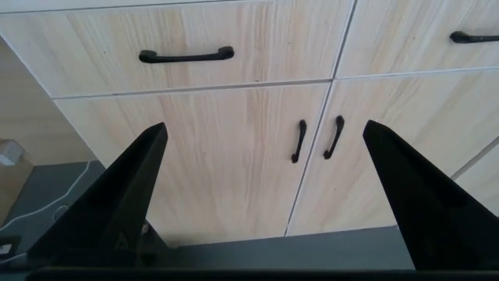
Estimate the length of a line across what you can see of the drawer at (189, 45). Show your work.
Physical size ≈ 44.8 cm
Edge pixels: (19, 56), (341, 37)
Size in pixels = sqrt((341 - 19)^2 + (56 - 37)^2) = 323 px
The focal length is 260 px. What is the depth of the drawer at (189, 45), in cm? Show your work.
Depth = focal length * physical size / size in pixels = 260 * 44.8 / 323 = 36.1 cm
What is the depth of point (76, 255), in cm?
6.0
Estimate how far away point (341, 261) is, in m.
0.958
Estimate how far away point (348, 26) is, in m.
0.370
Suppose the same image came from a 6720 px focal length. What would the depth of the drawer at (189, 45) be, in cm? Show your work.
Depth = focal length * physical size / size in pixels = 6720 * 44.8 / 323 = 932.1 cm
